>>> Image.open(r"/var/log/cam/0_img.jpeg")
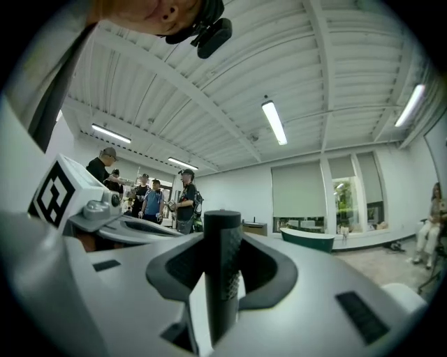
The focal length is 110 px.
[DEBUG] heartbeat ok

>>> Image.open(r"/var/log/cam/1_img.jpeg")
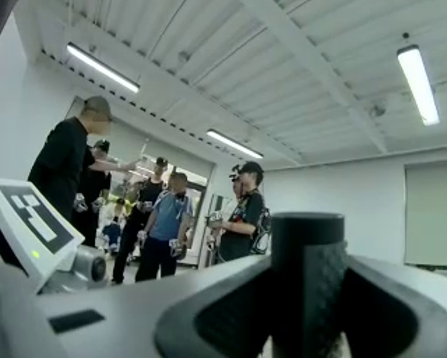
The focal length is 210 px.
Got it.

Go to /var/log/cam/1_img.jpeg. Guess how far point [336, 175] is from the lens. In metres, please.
3.59
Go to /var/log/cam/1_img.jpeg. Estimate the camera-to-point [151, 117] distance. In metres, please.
4.65
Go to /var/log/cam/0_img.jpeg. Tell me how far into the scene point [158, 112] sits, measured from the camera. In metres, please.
1.77
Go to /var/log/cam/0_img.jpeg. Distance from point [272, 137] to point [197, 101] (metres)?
1.90
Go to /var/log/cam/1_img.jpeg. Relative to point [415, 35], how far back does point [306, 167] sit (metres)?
3.24
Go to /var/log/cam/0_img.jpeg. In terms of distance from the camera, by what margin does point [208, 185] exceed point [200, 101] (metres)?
3.30
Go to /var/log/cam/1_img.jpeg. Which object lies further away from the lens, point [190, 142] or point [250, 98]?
point [190, 142]
